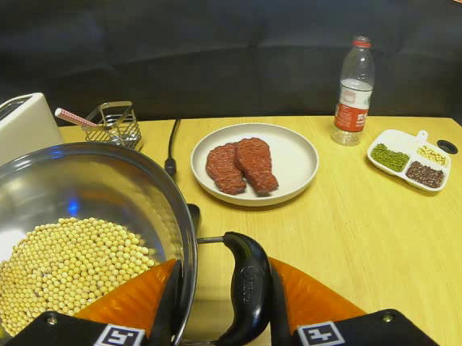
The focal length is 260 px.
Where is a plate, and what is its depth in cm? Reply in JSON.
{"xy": [294, 154], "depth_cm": 43.5}
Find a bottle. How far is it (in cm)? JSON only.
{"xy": [359, 66], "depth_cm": 37.1}
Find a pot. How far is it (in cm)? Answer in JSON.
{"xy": [81, 180], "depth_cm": 23.4}
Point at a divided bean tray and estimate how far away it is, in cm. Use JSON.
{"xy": [398, 142], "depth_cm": 42.0}
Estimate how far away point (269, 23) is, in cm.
44.6
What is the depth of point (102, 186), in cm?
22.9
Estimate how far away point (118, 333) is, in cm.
6.1
